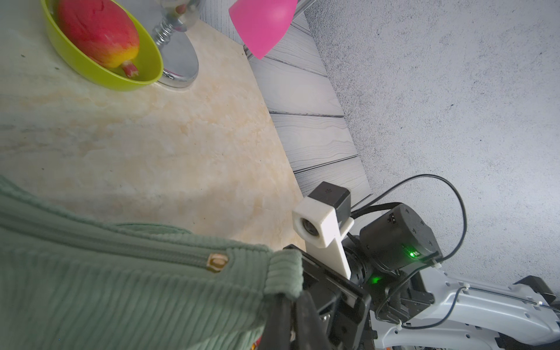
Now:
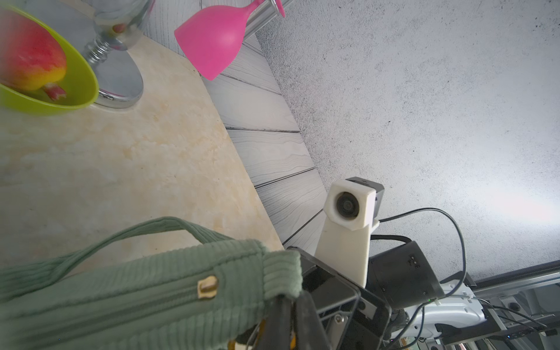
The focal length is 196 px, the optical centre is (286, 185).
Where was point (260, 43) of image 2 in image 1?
[308, 22]
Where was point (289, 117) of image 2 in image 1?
[333, 101]
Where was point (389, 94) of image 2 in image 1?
[455, 73]
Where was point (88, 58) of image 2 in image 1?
[155, 40]
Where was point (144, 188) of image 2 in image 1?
[196, 162]
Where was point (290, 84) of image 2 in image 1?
[338, 65]
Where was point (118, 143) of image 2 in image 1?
[176, 120]
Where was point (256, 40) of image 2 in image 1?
[304, 19]
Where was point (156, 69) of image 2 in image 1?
[208, 52]
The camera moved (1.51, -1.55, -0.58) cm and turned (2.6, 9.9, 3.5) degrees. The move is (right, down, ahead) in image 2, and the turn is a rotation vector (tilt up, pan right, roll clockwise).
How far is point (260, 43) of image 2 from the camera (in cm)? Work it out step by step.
Match in image 1: (308, 22)
Lens distortion: small, but non-square pixels can throw off triangulation
Depth by eye ≈ 62.9 cm
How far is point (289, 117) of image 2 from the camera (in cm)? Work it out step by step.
Match in image 1: (333, 101)
Lens distortion: small
With the camera's turn undone = (333, 101) rotated by (-2.6, -9.9, -3.5) degrees = (293, 112)
Parallax in y = 112 - 117 = -5 px, too small to triangulate
Depth by eye ≈ 65.1 cm
